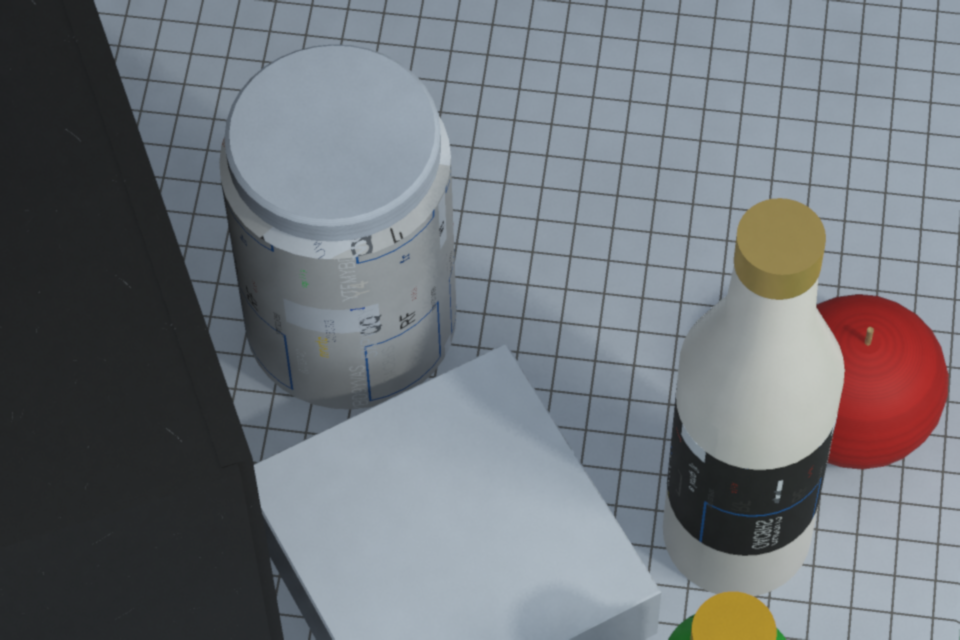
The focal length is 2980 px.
depth of the bottle seen at [755, 412] - 105.9 centimeters
the box seen at [452, 521] to the point at [373, 140] straight line - 15.4 centimeters
3D dist the bottle seen at [755, 412] to the jar seen at [341, 225] - 17.0 centimeters
the point at [734, 501] distance from the point at [281, 464] - 18.3 centimeters
